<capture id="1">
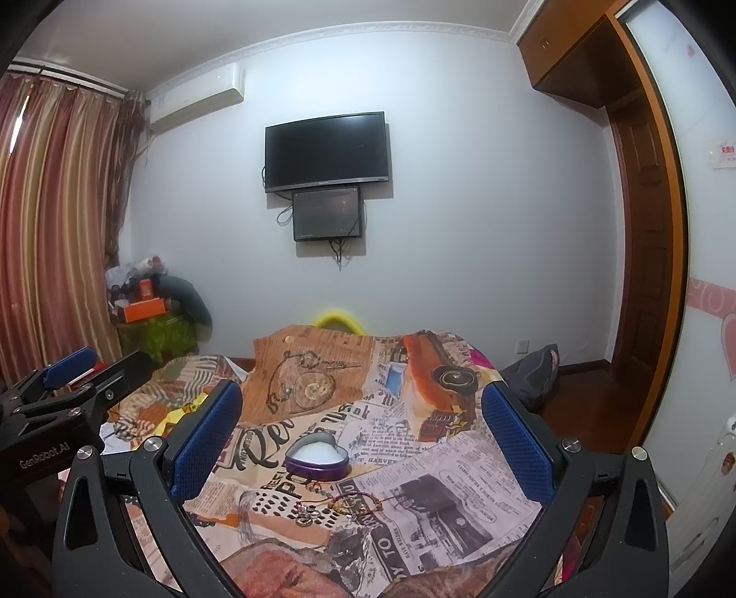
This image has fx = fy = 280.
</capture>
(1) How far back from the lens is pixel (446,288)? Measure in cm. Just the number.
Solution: 161
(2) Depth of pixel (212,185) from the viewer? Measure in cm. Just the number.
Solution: 161
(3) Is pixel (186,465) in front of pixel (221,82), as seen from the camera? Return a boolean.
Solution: true
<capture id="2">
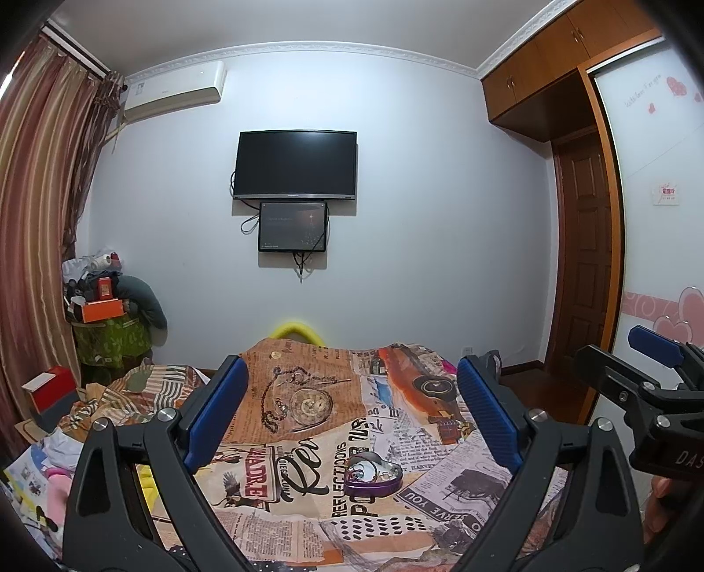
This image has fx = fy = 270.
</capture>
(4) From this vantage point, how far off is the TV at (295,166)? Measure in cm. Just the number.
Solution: 144
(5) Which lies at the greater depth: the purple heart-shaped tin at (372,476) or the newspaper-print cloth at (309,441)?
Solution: newspaper-print cloth
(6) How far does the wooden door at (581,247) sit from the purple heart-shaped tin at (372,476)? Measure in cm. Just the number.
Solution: 212
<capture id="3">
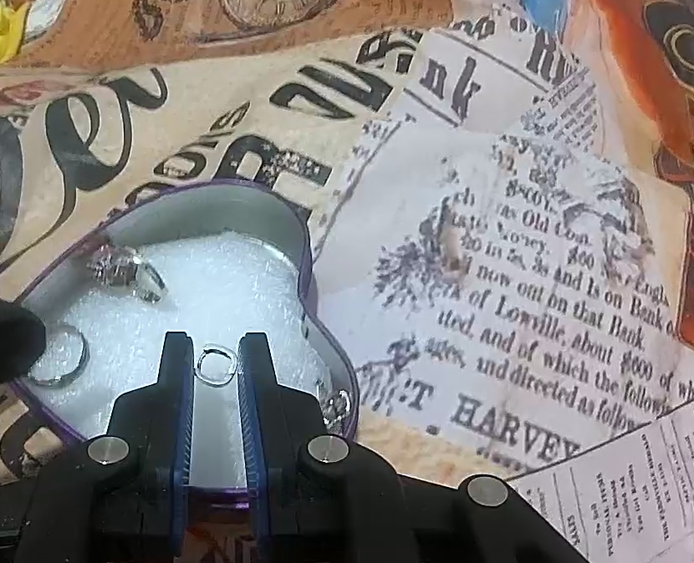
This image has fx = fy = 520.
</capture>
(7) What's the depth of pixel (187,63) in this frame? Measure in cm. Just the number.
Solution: 25
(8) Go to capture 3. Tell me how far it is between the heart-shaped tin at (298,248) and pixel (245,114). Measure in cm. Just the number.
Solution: 8
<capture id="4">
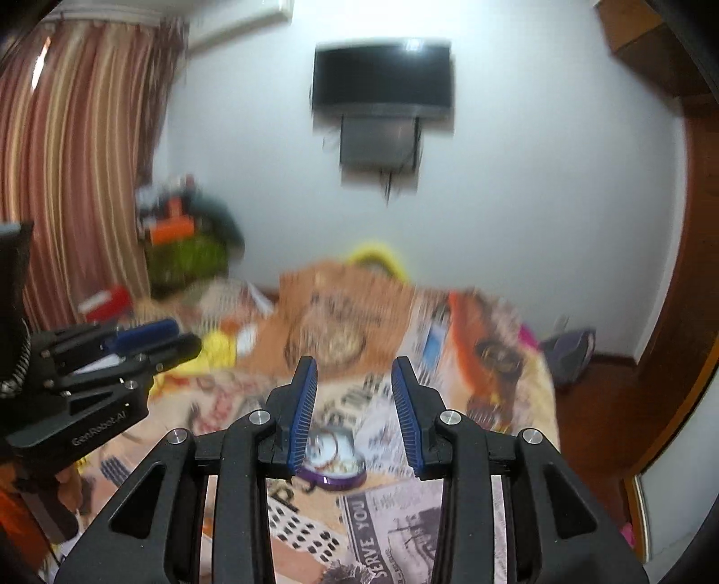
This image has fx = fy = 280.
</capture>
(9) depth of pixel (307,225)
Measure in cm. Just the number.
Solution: 159
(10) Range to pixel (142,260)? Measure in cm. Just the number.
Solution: 148
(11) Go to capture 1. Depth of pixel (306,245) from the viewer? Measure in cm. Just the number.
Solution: 164
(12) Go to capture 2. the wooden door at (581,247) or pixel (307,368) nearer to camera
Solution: pixel (307,368)
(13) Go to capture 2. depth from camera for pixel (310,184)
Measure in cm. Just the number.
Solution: 147
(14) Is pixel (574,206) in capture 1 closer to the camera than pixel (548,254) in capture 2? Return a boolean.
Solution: true
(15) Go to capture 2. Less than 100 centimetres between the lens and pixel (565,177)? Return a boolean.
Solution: false
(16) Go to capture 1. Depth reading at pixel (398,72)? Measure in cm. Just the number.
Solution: 134
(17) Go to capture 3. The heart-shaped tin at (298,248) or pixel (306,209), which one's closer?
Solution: heart-shaped tin at (298,248)
